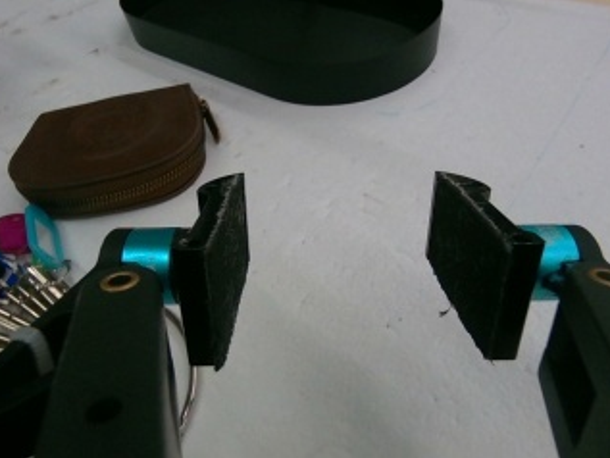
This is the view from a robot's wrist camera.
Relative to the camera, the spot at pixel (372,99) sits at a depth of 0.276 meters.
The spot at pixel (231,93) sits 0.301 meters from the camera.
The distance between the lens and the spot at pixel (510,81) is 0.270 meters.
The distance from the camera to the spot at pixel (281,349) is 0.172 meters.
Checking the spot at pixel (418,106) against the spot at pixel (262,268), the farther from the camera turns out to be the spot at pixel (418,106).
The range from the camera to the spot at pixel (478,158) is 0.228 meters.
